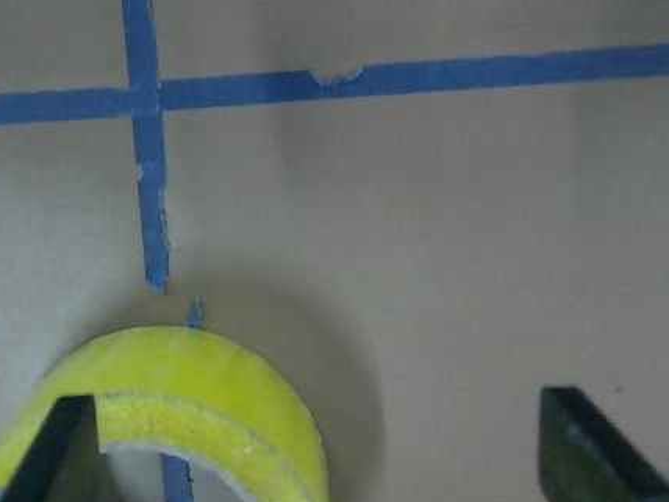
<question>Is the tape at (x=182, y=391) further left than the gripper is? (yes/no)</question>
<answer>yes</answer>
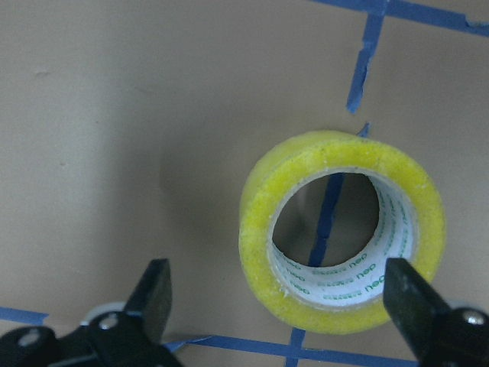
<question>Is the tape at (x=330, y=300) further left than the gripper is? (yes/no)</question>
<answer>no</answer>
